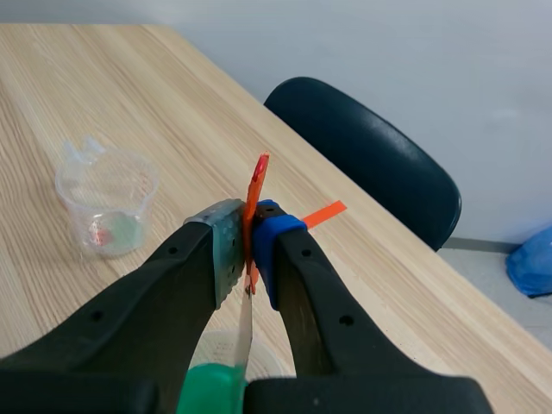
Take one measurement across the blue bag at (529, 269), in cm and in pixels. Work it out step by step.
Actual size ≈ 28.1 cm
Edges: (529, 239), (529, 296)
Apparent size = 296 - 239 = 57 px
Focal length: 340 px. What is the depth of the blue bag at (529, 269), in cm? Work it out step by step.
Distance from the camera = focal length * actual size / apparent size = 340 * 28.1 / 57 = 167.6 cm
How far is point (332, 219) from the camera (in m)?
0.51
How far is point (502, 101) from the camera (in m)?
1.09
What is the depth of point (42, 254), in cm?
34.8
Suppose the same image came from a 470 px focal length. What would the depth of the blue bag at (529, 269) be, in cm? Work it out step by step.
Distance from the camera = focal length * actual size / apparent size = 470 * 28.1 / 57 = 231.7 cm
